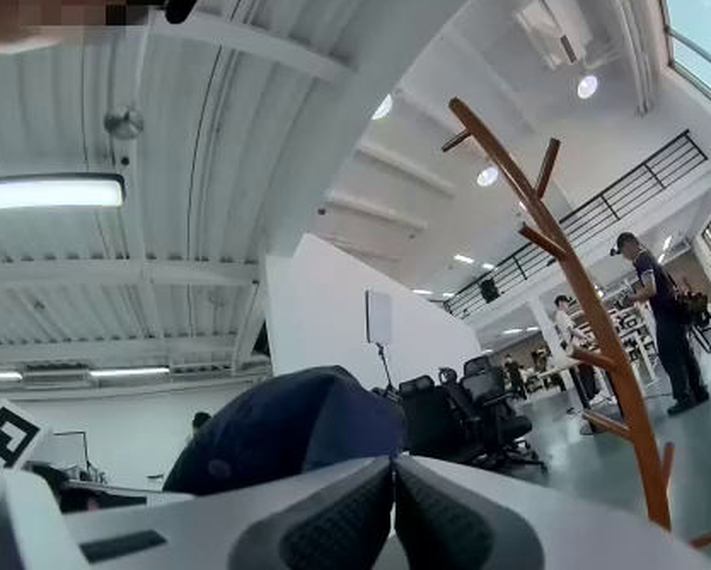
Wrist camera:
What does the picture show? A tilted wide-angle view of a large indoor workspace shows a gripper near a dark blue cap, with a wooden coat rack, black office chairs and several people beyond.
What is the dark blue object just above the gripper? It is a dark blue cap.
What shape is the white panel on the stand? The panel is rectangular.
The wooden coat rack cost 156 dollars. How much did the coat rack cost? The coat rack cost 156 dollars.
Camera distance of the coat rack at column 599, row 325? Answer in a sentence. Seen from the camera, the coat rack at column 599, row 325 lies at a depth of 0.28 m.
